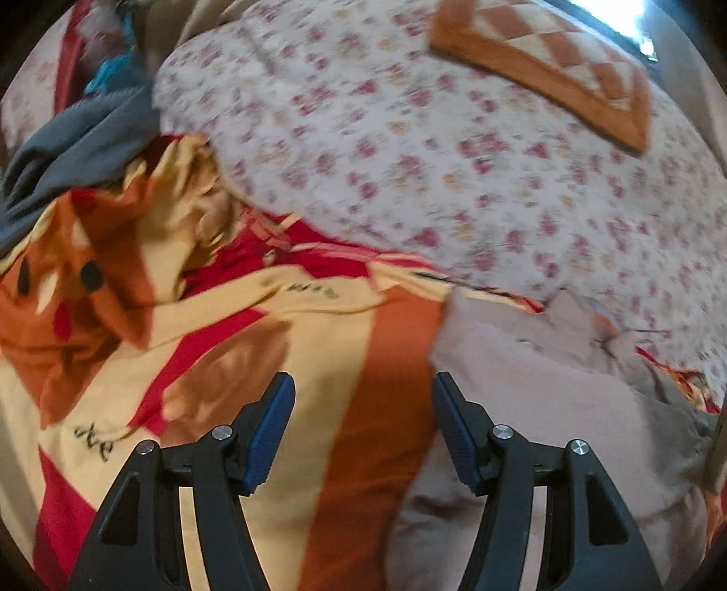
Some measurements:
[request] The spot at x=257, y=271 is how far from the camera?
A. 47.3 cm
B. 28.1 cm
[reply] B.
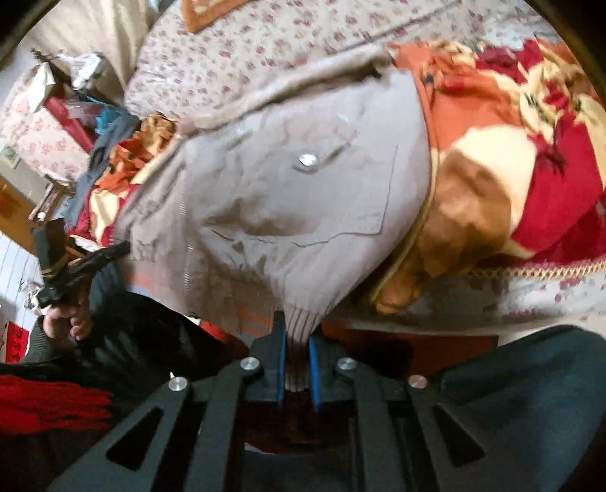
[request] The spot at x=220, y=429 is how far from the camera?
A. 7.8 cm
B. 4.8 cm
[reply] B.
